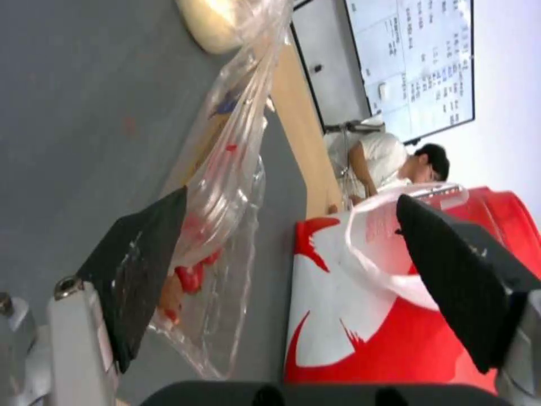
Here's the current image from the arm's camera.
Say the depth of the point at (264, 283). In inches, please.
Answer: 13.9 in.
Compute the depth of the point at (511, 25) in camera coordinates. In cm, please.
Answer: 241.3 cm.
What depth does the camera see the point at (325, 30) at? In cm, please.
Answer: 300.1 cm.
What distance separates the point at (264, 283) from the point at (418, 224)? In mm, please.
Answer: 263 mm.
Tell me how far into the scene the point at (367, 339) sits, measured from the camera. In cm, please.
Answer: 28.5 cm.
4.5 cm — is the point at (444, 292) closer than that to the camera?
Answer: No.
